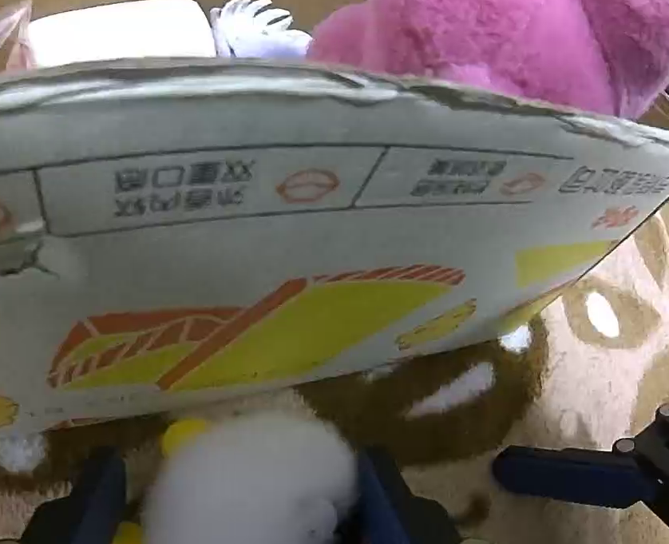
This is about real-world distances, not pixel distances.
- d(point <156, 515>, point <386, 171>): 8.4 centimeters
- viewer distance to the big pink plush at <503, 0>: 7.1 centimeters
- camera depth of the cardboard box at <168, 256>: 6.4 centimeters
